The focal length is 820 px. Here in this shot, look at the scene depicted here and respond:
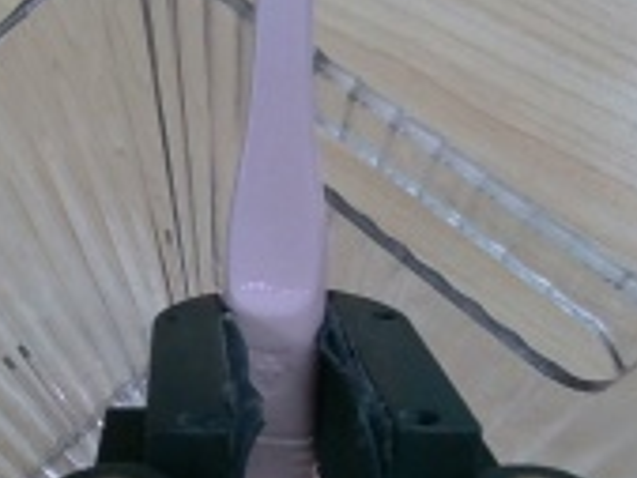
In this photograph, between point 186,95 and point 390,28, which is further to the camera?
point 390,28

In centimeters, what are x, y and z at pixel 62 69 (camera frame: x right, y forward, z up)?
(-3.6, 11.3, 2.4)

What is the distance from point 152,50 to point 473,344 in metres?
0.061

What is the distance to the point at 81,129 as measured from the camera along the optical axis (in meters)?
0.123

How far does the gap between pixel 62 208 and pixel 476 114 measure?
0.144 metres

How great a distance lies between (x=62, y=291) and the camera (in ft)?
0.480

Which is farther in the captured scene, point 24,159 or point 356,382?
point 24,159

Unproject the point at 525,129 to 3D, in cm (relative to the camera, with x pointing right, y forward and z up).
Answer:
(5.6, 24.1, 3.0)

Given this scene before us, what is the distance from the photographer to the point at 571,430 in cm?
10.9

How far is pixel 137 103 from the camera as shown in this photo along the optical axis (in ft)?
0.419

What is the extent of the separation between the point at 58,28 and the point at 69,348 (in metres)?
0.075

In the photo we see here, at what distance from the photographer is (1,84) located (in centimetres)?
10.6

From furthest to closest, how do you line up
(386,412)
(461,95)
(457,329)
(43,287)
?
(461,95) > (43,287) > (457,329) > (386,412)

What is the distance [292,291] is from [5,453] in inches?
4.15

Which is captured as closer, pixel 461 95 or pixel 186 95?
pixel 186 95

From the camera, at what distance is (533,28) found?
0.853 ft

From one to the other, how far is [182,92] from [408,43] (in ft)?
0.472

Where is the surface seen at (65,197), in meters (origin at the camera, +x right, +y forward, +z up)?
(-0.041, 0.131, 0.007)

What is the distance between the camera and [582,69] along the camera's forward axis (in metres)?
0.253

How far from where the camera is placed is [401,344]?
9.0 cm

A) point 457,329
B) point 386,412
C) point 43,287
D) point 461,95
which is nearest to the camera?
point 386,412

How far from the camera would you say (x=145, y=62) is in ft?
0.399

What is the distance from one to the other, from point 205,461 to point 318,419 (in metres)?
0.024
